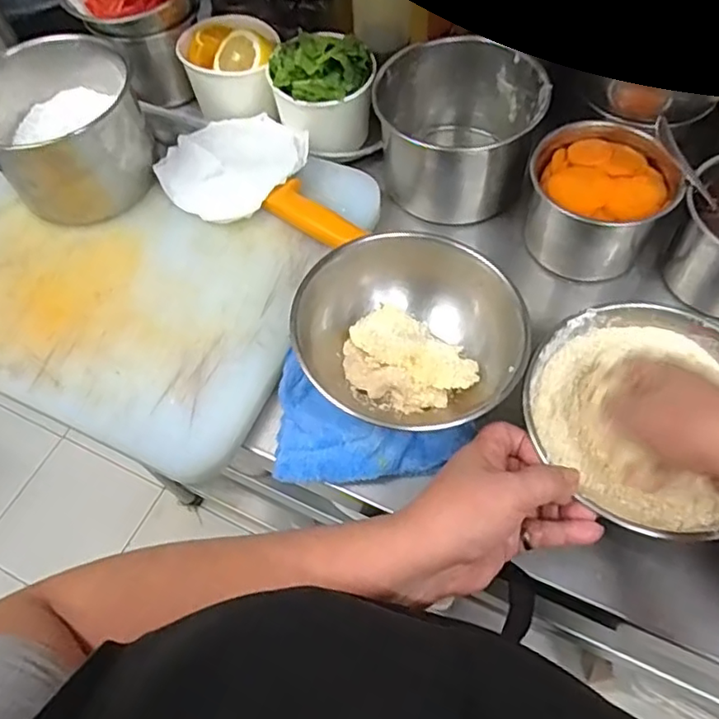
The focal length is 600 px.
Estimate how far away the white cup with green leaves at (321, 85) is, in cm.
60.4
